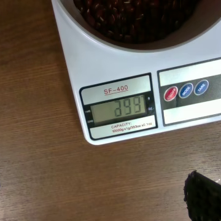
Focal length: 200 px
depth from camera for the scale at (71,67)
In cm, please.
18.0
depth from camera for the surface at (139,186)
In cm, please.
23.1
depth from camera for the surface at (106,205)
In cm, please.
23.3
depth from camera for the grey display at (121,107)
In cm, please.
19.4
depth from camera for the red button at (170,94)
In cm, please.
19.4
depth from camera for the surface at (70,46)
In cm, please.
17.5
